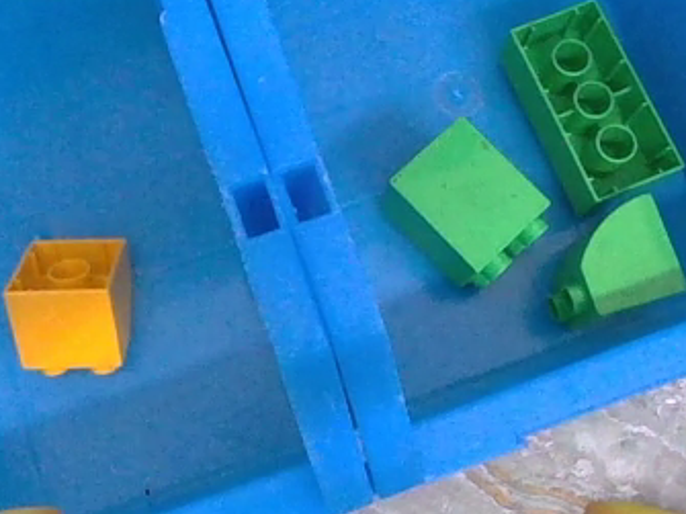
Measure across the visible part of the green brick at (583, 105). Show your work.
True size ≈ 3.6 cm
Endpoints: (536, 130), (637, 79)
Size in the image = √((637 - 536)² + (130 - 79)²) = 113 px
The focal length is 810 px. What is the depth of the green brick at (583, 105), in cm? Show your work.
Distance from the camera = focal length · true size / size in the image = 810 · 3.6 / 113 = 25.8 cm
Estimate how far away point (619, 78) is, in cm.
26.6
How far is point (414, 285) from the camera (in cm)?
26.8
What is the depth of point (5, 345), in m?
0.266
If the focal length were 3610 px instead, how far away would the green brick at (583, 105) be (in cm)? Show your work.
Distance from the camera = focal length · true size / size in the image = 3610 · 3.6 / 113 = 115.0 cm
